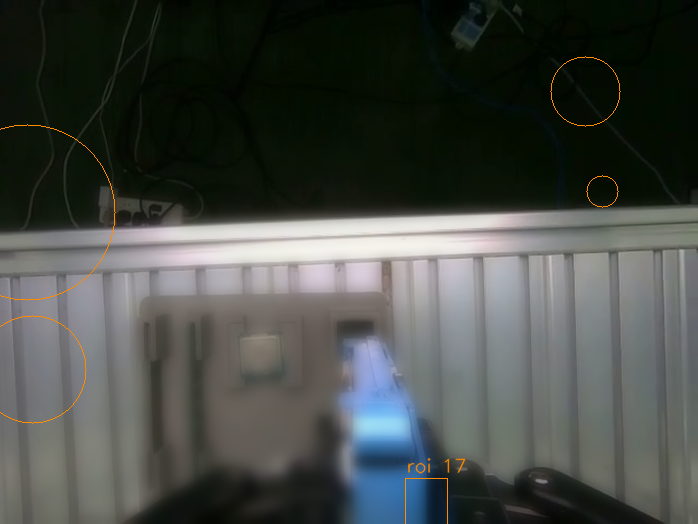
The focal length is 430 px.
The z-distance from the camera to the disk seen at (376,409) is 5.1 inches.
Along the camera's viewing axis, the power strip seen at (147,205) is 45.2 inches out.
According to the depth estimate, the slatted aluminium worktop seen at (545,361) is 14.6 inches from the camera.
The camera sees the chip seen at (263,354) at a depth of 13.7 inches.
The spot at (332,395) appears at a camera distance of 14.1 inches.
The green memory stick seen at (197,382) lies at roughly 13.8 inches from the camera.
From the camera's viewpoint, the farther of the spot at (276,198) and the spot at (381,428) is the spot at (276,198).
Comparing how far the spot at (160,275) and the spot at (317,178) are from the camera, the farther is the spot at (317,178).
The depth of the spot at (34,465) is 14.4 inches.
